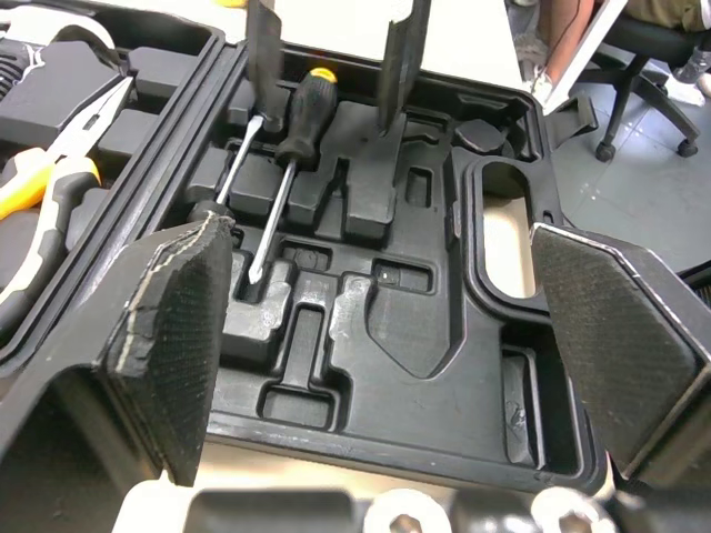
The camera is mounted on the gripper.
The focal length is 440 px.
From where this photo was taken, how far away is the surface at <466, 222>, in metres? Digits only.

0.213

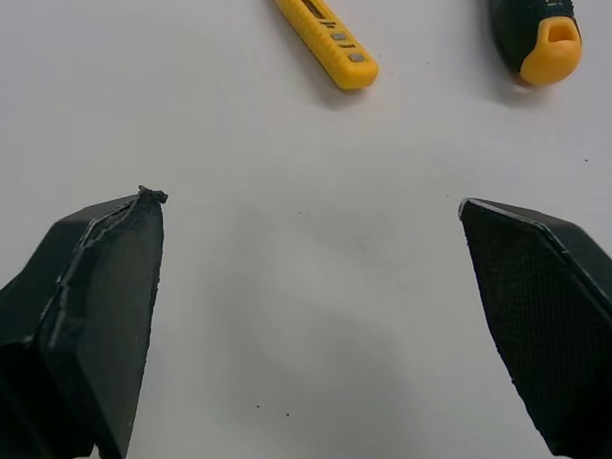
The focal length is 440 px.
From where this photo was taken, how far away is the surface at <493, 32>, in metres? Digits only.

0.194

